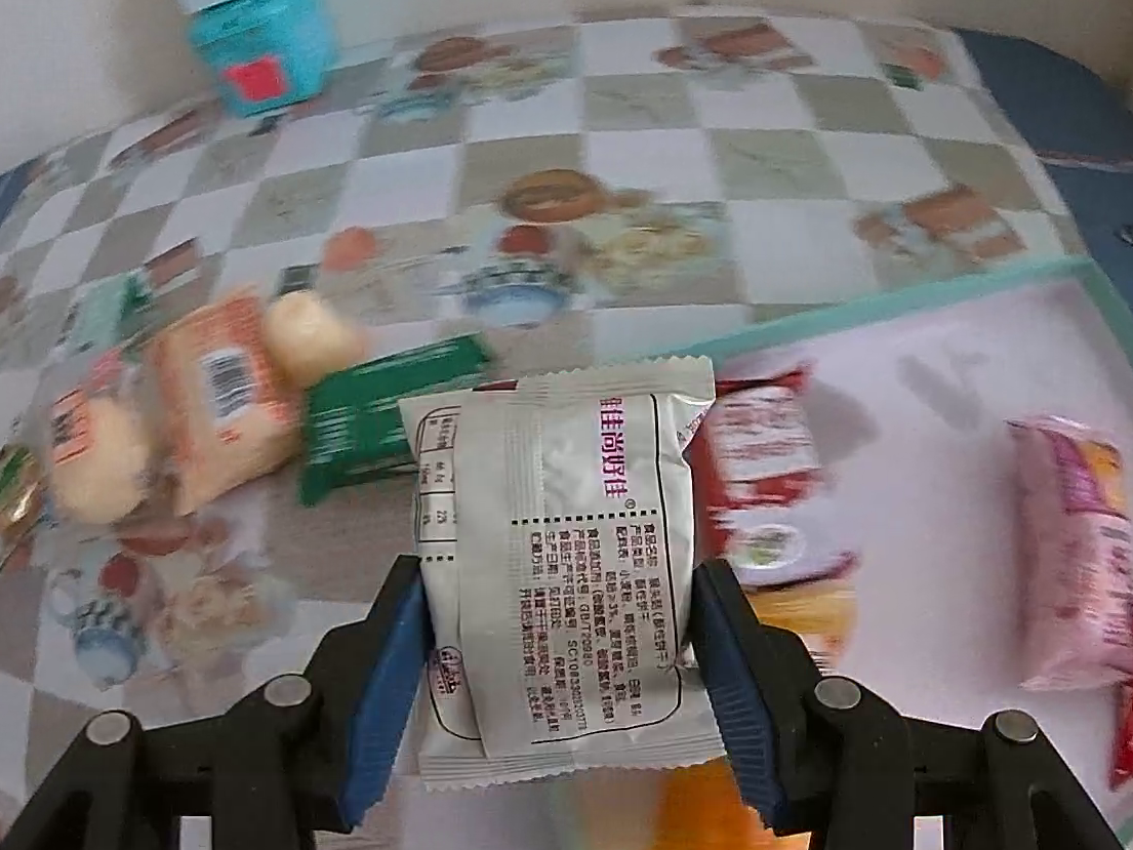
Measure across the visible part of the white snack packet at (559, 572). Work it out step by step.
Physical span ≈ 4.9 cm
Endpoints: (422, 579), (694, 567)
Apparent span = sqrt((694 - 422)^2 + (579 - 567)^2) = 272 px
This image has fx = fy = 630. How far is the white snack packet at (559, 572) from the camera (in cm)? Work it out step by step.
Distance from the camera = focal length * physical span / apparent span = 630 * 4.9 / 272 = 11.3 cm
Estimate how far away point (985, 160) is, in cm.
28.9
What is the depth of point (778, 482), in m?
0.190
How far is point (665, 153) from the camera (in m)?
0.309
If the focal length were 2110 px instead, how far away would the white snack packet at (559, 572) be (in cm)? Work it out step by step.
Distance from the camera = focal length * physical span / apparent span = 2110 * 4.9 / 272 = 38.0 cm
